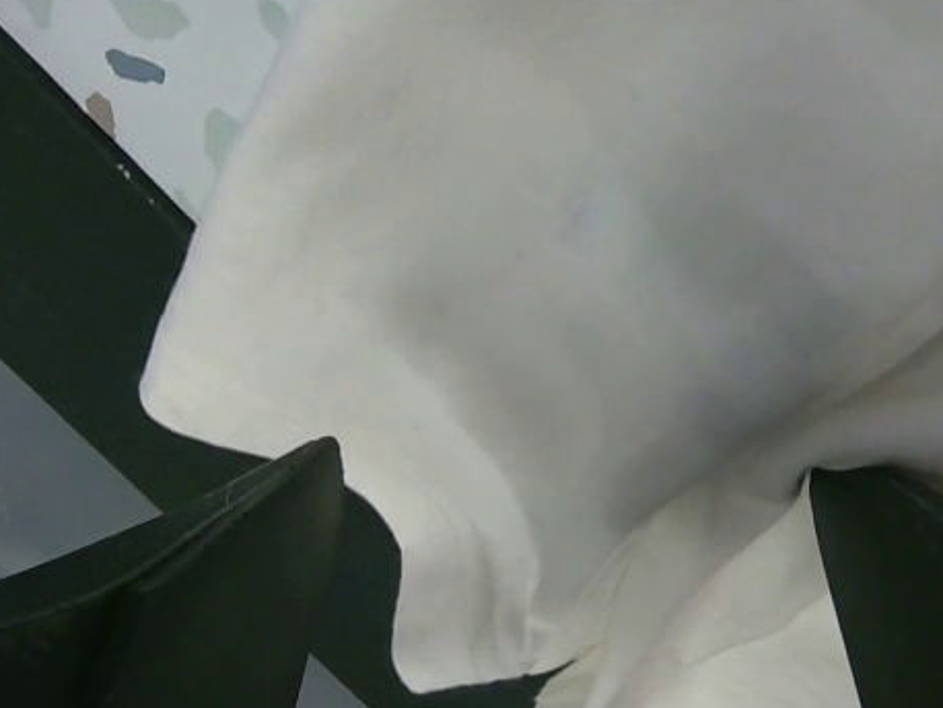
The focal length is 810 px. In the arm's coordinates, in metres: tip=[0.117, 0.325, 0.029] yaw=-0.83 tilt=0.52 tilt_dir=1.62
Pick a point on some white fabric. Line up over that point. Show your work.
White fabric: at (633, 163)
Going straight down, the gripper lands at: (623, 389)
Error right in the image ≈ -0.001 m
Error up in the image ≈ 0.046 m
Image right, in the arm's axes = (cos(yaw), sin(yaw)) = (cos(-0.83), sin(-0.83)) = (0.675, -0.738)
Image up, in the arm's axes = (-sin(yaw), cos(yaw)) = (0.738, 0.675)
Move = error right * image right + error up * image up = -0.001 * (0.675, -0.738) + 0.046 * (0.738, 0.675) = (0.033, 0.032) m
Target = tip + move = (0.117, 0.325) + (0.033, 0.032) = (0.150, 0.357) m
Length of the move = sqrt(0.033^2 + 0.032^2) = 0.046 m
Lined up before the move (within 0.02 m)? 0.046 >= 0.02, so no
